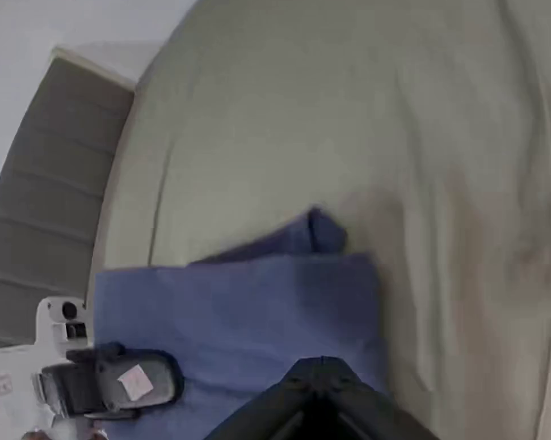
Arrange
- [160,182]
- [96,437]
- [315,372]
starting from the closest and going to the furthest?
[315,372], [96,437], [160,182]

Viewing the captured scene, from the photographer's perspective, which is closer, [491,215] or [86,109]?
[491,215]

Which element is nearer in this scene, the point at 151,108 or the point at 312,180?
the point at 312,180

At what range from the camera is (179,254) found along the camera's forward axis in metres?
0.38

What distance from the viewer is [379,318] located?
0.17 m

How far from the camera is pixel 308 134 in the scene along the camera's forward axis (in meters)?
0.26

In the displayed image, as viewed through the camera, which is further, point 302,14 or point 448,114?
point 302,14

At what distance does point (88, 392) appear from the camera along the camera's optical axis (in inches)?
7.84

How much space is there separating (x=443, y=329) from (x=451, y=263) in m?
0.04

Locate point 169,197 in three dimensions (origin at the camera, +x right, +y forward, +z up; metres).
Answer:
(-0.156, 0.458, 0.034)

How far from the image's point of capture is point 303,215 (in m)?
0.23

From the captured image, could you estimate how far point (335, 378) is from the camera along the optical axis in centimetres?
8.6

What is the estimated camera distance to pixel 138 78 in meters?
1.15

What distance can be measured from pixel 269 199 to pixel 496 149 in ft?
0.60

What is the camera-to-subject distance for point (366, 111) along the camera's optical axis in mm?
220

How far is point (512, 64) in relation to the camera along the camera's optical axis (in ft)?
0.46

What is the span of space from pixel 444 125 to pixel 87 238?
0.99 m

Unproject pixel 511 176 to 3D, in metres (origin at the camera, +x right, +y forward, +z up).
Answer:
(0.120, 0.134, 0.024)

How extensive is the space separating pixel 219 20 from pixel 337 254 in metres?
0.58

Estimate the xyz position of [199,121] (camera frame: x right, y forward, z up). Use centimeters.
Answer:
(-11.3, 45.2, 14.3)

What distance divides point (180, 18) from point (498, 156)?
1.10 metres

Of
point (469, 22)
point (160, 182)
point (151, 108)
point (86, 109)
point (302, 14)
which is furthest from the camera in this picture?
point (86, 109)

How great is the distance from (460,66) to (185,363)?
0.28 meters
